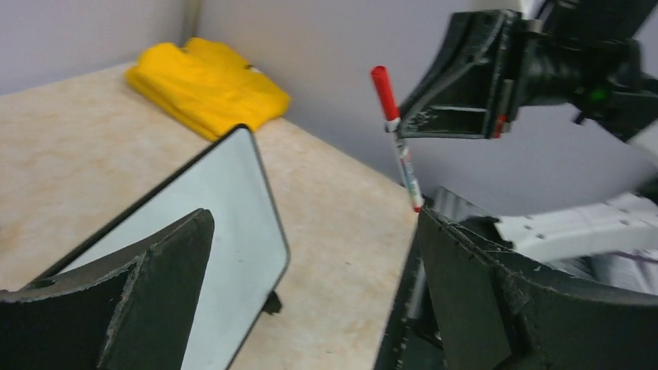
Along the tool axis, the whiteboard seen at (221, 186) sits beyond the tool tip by 14 cm.
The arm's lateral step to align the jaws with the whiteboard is 9 cm left.
